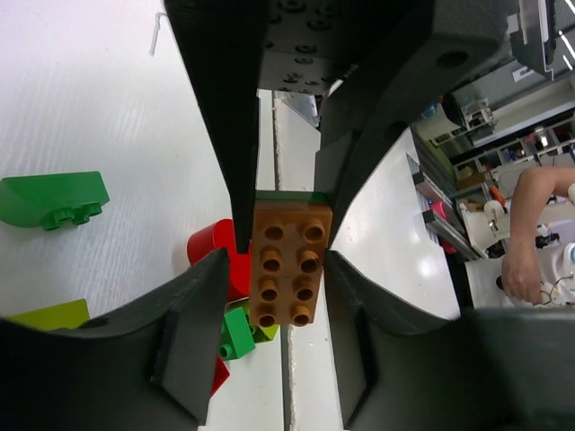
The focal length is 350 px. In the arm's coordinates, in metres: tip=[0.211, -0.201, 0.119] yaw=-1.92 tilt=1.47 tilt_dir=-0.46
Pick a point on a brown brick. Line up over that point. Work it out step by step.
Brown brick: pixel (289, 269)
Where the gripper would land: (274, 259)
Error right in the picture ≈ 0.008 m
Error up in the picture ≈ -0.002 m
Picture right, in the arm's axes = (cos(yaw), sin(yaw)) = (cos(-1.92), sin(-1.92)) = (-0.342, -0.940)
Picture up, in the arm's axes = (-sin(yaw), cos(yaw)) = (0.940, -0.342)
Move = error right × picture right + error up × picture up = 0.008 × (-0.342, -0.940) + (-0.002) × (0.940, -0.342) = (-0.005, -0.007) m
Target = tip + move = (0.211, -0.201) + (-0.005, -0.007) = (0.206, -0.208) m
Distance to move = √((-0.005)² + (-0.007)²) = 0.009 m
Lined up before the move (within 0.02 m)? 0.009 < 0.02, so yes
